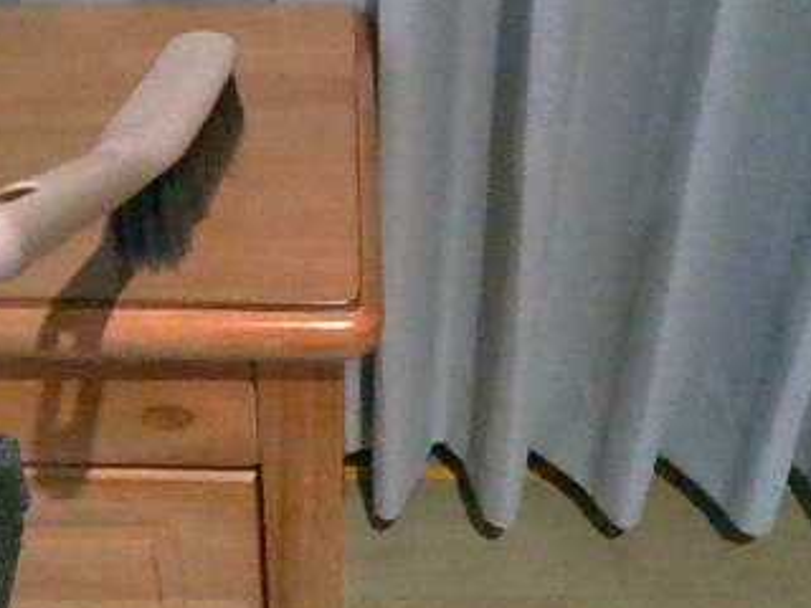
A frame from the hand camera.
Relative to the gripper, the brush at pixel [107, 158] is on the left.
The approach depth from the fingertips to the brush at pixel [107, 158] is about 0.28 m.
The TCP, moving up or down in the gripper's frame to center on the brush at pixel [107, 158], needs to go 0.09 m down.
